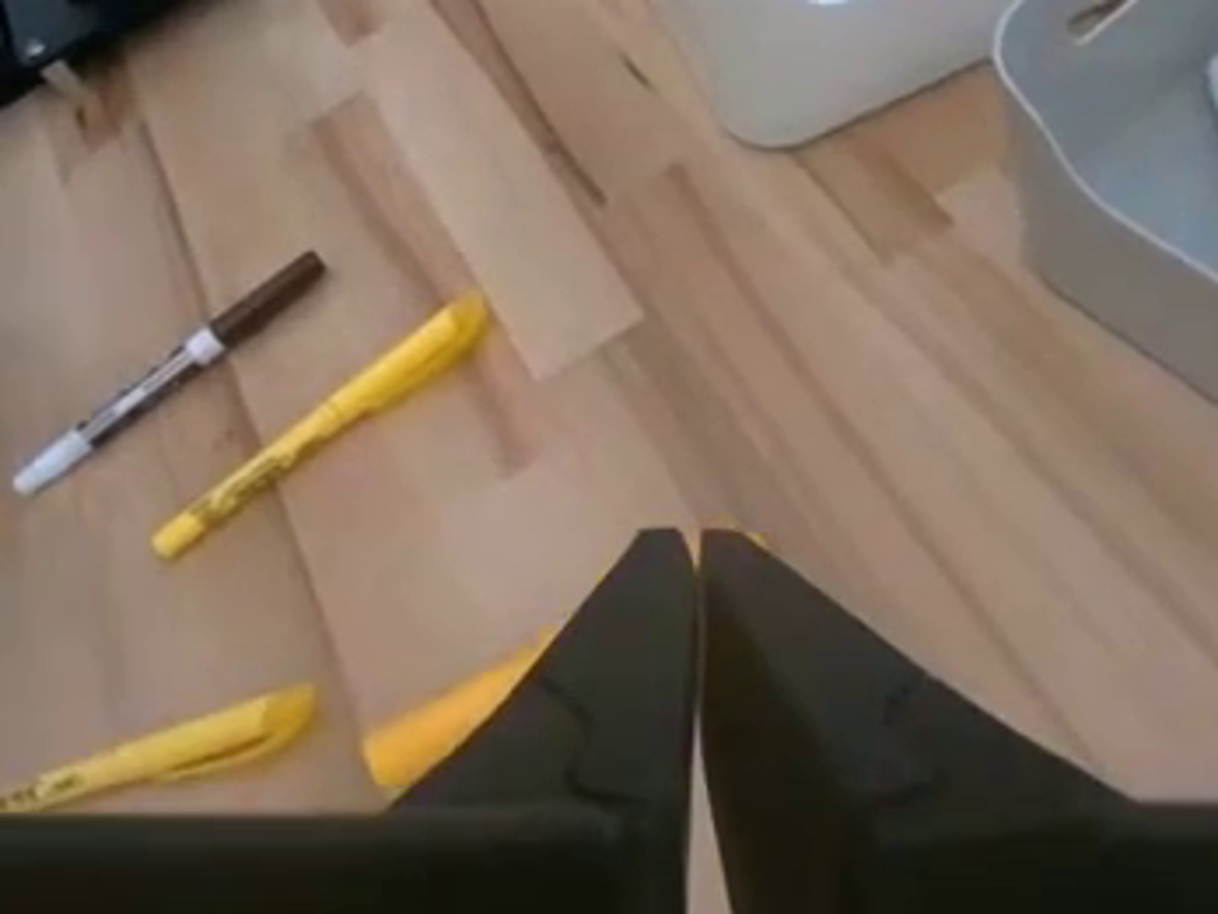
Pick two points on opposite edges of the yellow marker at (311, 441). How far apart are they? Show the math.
Actual span: about 13.4 cm
Edges: (163, 556), (485, 308)
Span in the image = sqrt((485 - 163)^2 + (556 - 308)^2) = 406 px
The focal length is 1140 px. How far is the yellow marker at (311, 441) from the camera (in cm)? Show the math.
Distance = focal length * actual span / span in the image = 1140 * 13.4 / 406 = 37.6 cm
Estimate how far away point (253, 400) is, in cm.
40.1
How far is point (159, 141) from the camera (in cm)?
49.4
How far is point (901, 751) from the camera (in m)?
0.06
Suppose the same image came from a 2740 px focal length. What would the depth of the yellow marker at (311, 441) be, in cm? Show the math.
Distance = focal length * actual span / span in the image = 2740 * 13.4 / 406 = 90.4 cm
